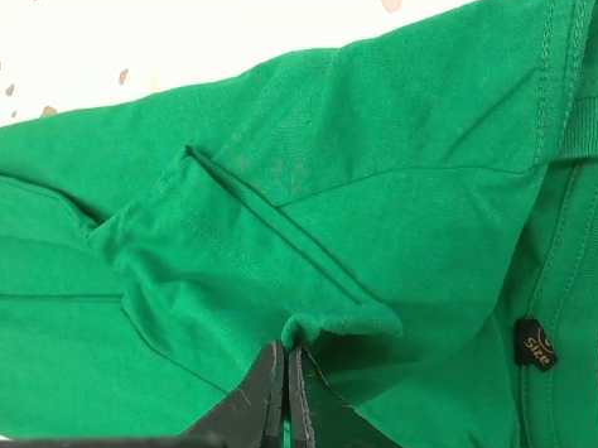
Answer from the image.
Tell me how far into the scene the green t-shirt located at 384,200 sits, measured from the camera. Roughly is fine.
7 inches
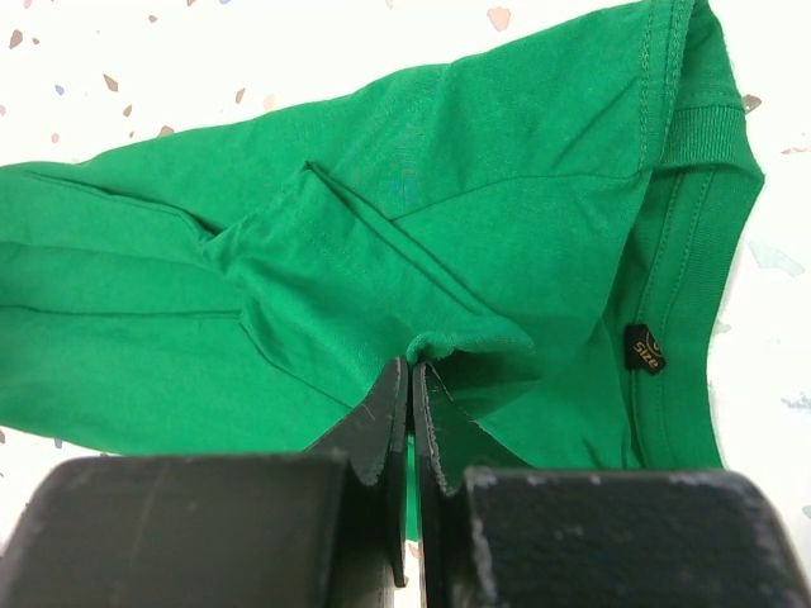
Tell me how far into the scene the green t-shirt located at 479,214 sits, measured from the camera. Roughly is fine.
8 inches
